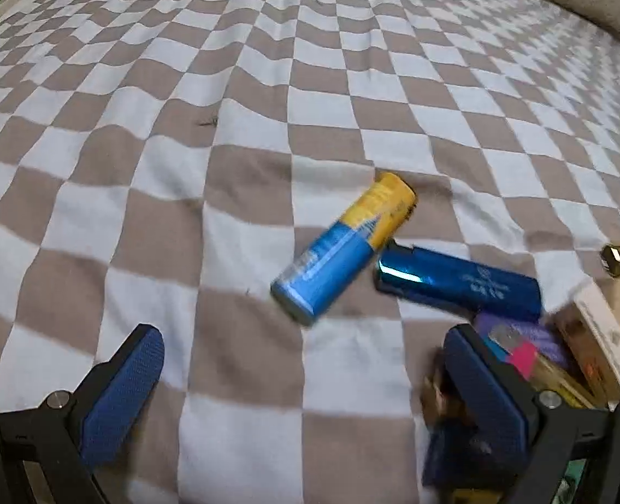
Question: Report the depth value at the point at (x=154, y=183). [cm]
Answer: About 13.7 cm.

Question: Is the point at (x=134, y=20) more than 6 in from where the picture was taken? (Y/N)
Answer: Y

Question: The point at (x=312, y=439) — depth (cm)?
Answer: Somewhere near 9.5 cm.

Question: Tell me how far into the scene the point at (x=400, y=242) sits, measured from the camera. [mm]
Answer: The camera is 142 mm from the point at (x=400, y=242).

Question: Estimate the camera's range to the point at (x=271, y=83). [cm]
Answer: Close to 19.2 cm.

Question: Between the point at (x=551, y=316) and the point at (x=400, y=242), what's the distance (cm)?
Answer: Approximately 8.2 cm.

